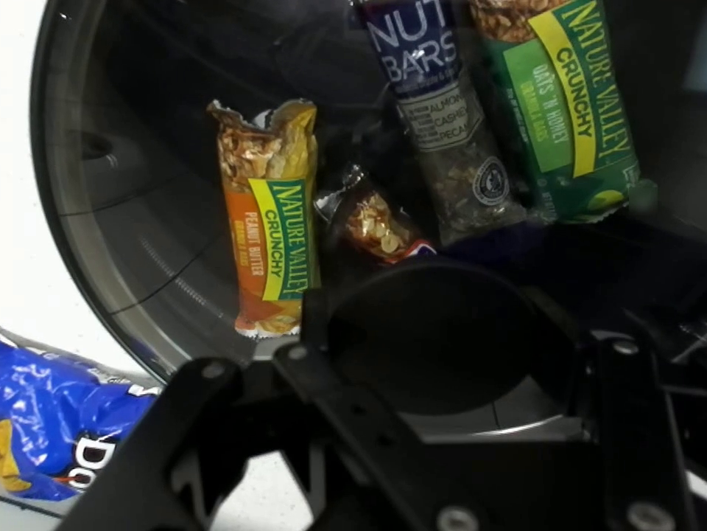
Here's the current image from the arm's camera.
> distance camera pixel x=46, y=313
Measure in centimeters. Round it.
32 cm
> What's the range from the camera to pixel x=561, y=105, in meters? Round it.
0.21 m
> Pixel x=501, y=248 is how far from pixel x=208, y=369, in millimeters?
177 mm
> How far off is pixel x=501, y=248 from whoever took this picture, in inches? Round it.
10 in
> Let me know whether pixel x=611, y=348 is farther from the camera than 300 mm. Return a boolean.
false
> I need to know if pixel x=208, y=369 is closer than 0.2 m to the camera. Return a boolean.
true
